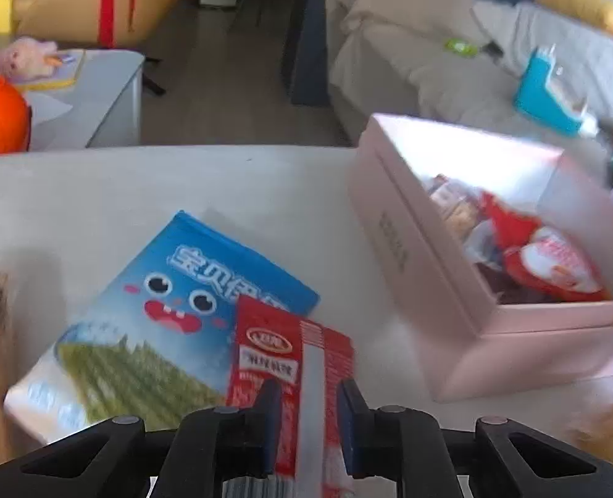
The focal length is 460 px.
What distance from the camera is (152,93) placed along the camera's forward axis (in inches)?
71.95

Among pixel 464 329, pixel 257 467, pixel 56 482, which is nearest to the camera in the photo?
pixel 56 482

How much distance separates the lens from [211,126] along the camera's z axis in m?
1.647

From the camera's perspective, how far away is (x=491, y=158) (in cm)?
36.2

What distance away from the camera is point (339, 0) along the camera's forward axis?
1558mm

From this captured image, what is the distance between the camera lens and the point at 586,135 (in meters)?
0.941

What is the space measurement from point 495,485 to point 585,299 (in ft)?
0.816

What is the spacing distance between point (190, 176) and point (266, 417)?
270 mm

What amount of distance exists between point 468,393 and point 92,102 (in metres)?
0.757

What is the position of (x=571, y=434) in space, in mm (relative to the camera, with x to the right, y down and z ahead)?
(142, 97, 204)

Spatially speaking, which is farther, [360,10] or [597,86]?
[360,10]

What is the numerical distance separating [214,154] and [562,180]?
0.309m

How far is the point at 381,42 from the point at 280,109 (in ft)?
2.116

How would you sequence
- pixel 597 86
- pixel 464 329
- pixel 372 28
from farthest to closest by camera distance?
1. pixel 372 28
2. pixel 597 86
3. pixel 464 329

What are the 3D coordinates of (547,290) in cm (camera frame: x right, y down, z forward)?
(15.3, 2.4, 26.5)

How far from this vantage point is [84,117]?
0.669 metres

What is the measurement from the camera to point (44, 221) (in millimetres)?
270

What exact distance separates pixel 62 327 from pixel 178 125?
1534 mm

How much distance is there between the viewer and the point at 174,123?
1624 millimetres

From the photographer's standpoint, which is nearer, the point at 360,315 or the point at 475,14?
the point at 360,315

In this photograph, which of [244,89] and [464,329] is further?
[244,89]

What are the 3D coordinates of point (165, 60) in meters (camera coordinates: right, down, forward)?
(-0.743, -1.009, 2.230)

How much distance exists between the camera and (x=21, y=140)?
0.468 m
